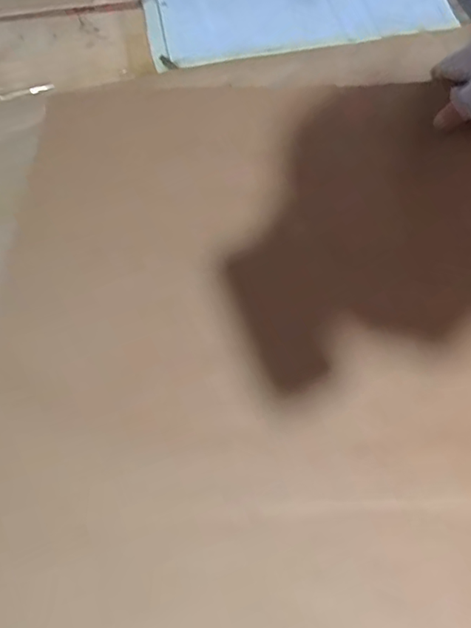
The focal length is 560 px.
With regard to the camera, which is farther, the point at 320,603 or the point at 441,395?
the point at 441,395

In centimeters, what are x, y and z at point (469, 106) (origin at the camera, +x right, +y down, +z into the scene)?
(18.7, -16.6, 42.5)

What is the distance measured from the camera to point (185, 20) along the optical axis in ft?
2.04

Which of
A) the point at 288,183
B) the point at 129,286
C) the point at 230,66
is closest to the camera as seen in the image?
the point at 129,286

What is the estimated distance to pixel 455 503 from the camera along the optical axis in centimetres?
31.1

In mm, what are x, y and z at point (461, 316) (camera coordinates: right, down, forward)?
(156, 2, 374)

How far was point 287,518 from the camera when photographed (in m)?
0.32

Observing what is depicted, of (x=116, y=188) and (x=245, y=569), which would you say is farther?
(x=116, y=188)

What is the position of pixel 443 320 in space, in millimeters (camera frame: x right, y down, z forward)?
(142, 5, 372)

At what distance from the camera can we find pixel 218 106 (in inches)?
19.72

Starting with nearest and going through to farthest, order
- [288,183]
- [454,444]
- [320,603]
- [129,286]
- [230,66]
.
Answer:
[320,603]
[454,444]
[129,286]
[288,183]
[230,66]

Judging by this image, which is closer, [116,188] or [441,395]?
[441,395]

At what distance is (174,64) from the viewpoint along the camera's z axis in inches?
23.36

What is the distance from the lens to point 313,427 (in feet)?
1.12

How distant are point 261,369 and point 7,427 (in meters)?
0.16

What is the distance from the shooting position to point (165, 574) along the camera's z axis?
1.017ft

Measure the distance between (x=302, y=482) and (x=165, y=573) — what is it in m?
0.09

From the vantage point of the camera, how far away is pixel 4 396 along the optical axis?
37.0 cm

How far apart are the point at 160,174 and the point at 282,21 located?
0.30m

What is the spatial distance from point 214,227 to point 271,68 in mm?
253

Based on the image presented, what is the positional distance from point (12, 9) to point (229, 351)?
0.54 m

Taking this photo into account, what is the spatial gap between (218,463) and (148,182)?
0.24 metres

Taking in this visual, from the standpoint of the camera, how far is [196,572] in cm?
30.9
